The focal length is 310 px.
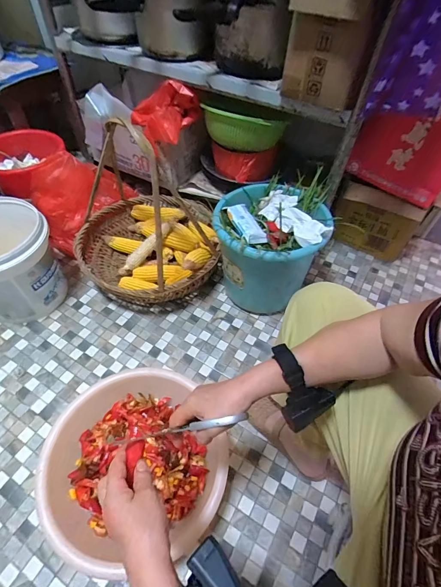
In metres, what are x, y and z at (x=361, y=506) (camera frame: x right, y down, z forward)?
(0.172, 0.259, 0.379)

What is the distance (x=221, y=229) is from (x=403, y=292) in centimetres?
66.5

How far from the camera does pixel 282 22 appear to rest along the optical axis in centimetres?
68.0

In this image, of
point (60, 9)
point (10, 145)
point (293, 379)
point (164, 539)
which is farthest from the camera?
point (10, 145)

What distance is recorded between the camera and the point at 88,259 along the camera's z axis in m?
0.987

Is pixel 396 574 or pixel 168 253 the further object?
pixel 168 253

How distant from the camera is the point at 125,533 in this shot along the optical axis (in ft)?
1.004

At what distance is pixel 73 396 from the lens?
776 mm

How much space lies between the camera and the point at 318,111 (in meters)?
0.800

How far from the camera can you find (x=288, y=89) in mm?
769

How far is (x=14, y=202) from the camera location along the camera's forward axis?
835 millimetres

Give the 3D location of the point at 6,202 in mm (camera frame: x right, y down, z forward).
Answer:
(-570, -242, 829)

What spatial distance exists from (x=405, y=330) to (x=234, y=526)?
538 millimetres

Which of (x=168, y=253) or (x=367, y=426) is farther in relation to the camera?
(x=168, y=253)

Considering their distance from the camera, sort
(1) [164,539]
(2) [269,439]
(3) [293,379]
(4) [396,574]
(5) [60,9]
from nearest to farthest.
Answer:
(4) [396,574]
(1) [164,539]
(3) [293,379]
(2) [269,439]
(5) [60,9]

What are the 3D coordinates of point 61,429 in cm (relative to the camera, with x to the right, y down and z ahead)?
(-32.5, 27.7, 63.5)

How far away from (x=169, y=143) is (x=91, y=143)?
1.038 ft

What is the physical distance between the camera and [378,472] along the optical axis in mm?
392

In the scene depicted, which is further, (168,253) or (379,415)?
(168,253)

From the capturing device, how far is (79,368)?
2.700 ft

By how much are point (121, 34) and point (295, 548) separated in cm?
139.3

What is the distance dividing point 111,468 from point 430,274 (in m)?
1.138

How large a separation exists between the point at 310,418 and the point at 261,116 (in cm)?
81.9
